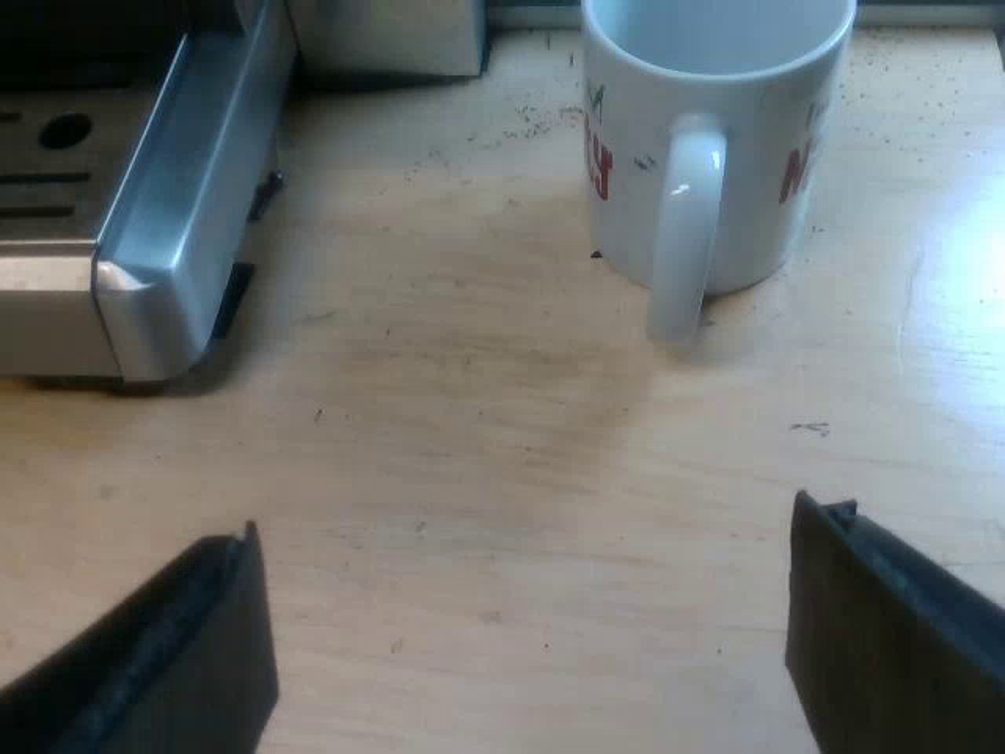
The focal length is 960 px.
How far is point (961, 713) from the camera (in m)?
0.079
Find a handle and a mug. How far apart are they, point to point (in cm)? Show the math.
Handle: at (696, 156), depth ≈ 26.7 cm
Mug: at (710, 93), depth ≈ 27.0 cm
Gap in the image plane ≈ 1.9 cm
Depth gap = 27.0 − 26.7 = 0.3 cm
Distance = √(gap in the image plane² + depth gap²) = √(1.9² + 0.3²) = 1.9 cm
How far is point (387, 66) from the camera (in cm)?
42.0
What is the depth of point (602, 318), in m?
0.344
